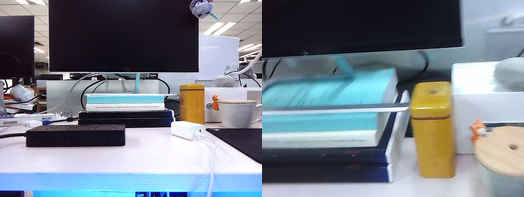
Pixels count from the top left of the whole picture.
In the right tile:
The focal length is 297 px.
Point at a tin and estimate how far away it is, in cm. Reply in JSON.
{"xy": [432, 128], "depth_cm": 42.9}
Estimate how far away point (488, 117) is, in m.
0.470
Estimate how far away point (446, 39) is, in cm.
45.4
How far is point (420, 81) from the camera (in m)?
0.681
